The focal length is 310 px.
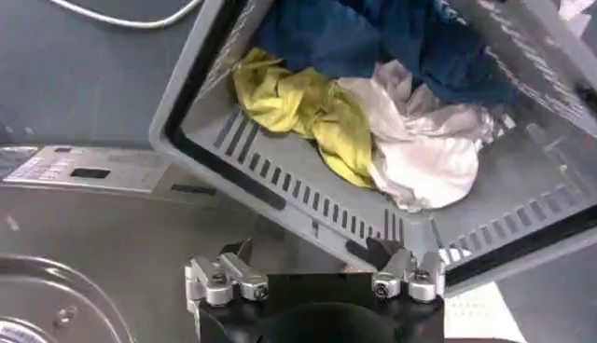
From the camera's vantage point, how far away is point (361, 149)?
360mm
